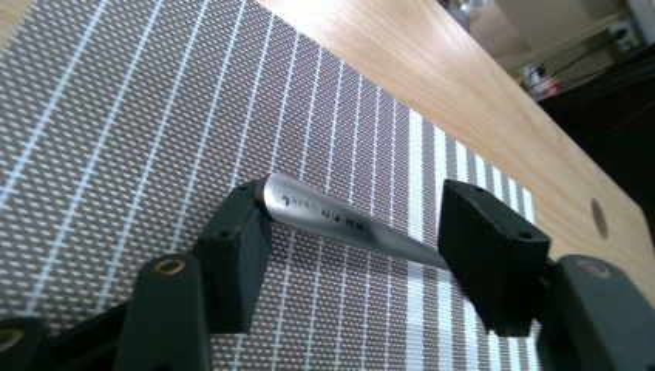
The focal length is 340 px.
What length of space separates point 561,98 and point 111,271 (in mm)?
1627

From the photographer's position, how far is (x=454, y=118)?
0.221 meters

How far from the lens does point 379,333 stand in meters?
0.135

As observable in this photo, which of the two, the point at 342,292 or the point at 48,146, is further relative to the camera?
the point at 342,292

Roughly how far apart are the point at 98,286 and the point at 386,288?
104 mm

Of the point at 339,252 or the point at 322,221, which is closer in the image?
the point at 322,221

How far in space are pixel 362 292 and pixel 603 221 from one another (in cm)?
39.6

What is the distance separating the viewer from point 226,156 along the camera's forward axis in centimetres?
11.3

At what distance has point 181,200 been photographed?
10.1cm

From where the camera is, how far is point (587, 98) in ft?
4.035

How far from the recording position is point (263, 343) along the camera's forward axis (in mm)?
105

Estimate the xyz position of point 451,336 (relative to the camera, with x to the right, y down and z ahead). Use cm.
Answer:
(6.0, 7.3, 16.2)

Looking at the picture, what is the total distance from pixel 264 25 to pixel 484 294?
0.415 feet

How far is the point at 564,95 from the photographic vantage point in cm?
131.8

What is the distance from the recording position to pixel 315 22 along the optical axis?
0.159 meters

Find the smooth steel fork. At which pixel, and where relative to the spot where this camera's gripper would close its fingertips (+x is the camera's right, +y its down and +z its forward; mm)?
(346, 224), offset (-3, 6, 6)

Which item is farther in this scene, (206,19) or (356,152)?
(356,152)

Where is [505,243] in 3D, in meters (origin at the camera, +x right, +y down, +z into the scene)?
(0.039, 0.013, 0.072)
